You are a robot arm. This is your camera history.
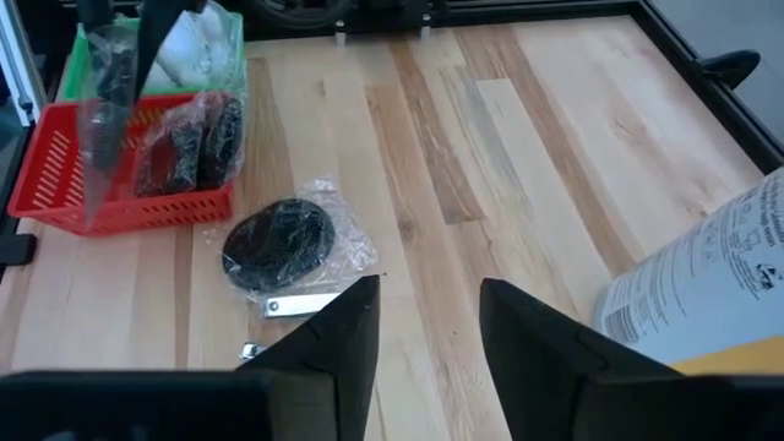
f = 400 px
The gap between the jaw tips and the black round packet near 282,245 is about 25.2 cm.
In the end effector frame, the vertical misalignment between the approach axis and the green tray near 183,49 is 7.8 cm up.
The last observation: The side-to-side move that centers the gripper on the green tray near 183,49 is 20.9 cm to the left.
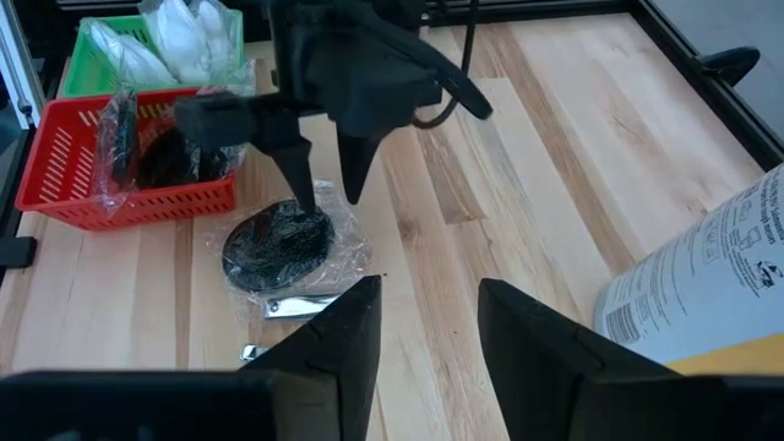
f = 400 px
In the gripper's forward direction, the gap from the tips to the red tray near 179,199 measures 20.7 cm.
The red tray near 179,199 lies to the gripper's left.
